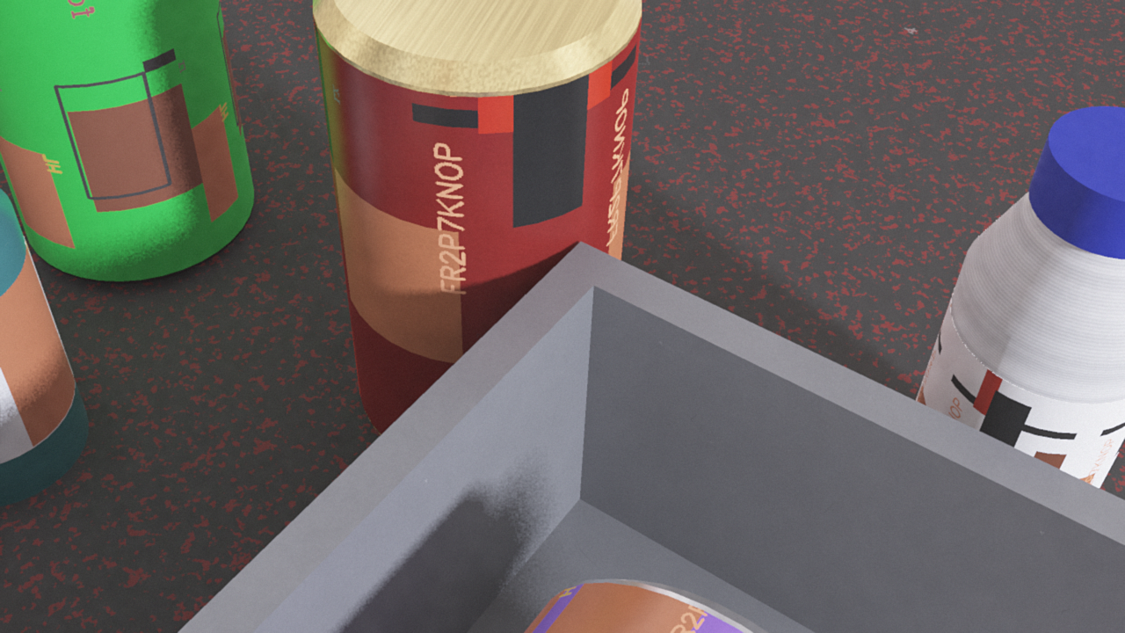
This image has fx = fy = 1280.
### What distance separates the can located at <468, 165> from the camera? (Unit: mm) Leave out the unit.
246

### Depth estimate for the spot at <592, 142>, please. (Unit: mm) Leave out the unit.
254

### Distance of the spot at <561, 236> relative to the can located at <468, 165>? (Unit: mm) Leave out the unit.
29

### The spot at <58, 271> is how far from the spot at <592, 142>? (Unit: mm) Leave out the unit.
190

